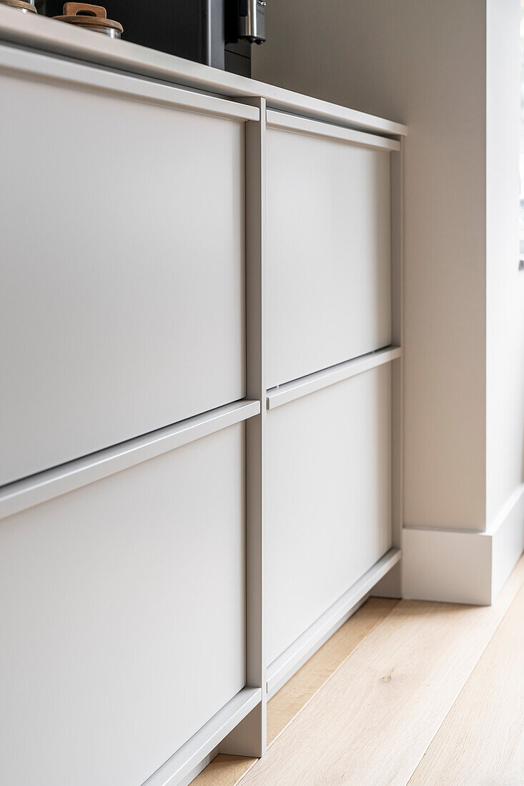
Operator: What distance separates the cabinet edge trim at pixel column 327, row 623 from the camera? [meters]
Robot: It's roughly 2.273 m from the lens.
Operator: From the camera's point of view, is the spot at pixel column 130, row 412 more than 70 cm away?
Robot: Yes.
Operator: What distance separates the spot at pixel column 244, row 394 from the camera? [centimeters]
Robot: 197.7 cm or so.
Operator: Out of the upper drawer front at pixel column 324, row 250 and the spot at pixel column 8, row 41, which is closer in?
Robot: The spot at pixel column 8, row 41, I think.
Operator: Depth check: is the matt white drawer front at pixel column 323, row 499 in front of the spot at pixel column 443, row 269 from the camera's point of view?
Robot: Yes.
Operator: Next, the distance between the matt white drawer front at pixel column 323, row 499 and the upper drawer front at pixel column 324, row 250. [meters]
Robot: I get 0.397 m.
